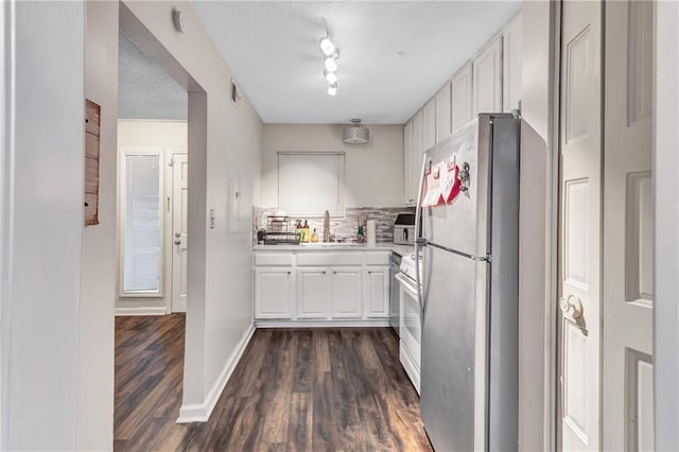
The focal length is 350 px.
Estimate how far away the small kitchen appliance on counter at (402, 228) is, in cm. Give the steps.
Edges: (404, 212), (404, 244)
Actual size ≈ 36.6 cm
Apparent size = 244 - 212 = 32 px
Depth = focal length · actual size / apparent size = 350 · 36.6 / 32 = 400.3 cm
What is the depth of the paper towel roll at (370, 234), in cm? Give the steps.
Edges: (371, 219), (371, 246)
Actual size ≈ 30.2 cm
Apparent size = 246 - 219 = 27 px
Depth = focal length · actual size / apparent size = 350 · 30.2 / 27 = 391.5 cm
